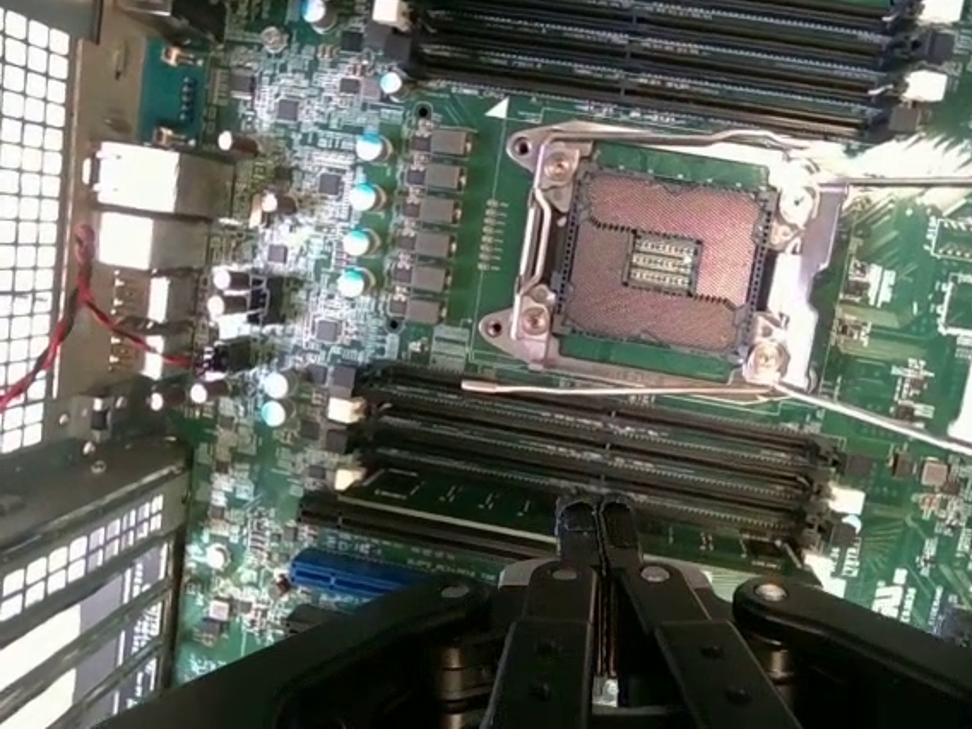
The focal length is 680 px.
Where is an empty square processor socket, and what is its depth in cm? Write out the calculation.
Pixel: (657, 257)
Opposite edges: (563, 248), (759, 276)
Apparent size = √((759 − 563)² + (276 − 248)²) = 198 px
True size ≈ 5.9 cm
Distance = focal length × true size ÷ apparent size = 680 × 5.9 ÷ 198 = 20.3 cm
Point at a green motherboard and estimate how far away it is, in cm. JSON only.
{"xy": [959, 295], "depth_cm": 19.6}
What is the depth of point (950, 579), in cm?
20.6
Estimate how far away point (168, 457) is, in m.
0.218
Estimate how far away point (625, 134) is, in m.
0.198
